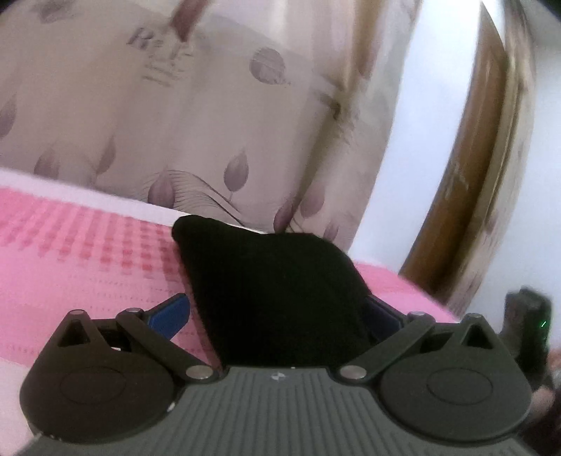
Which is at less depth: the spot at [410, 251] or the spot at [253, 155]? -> the spot at [253, 155]
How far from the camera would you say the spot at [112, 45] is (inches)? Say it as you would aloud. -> eleven inches
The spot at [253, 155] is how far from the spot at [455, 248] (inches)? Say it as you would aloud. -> forty-seven inches
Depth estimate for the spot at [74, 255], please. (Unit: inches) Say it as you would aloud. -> nine inches
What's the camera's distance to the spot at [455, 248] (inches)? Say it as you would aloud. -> forty-five inches
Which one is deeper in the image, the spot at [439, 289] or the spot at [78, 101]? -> the spot at [439, 289]
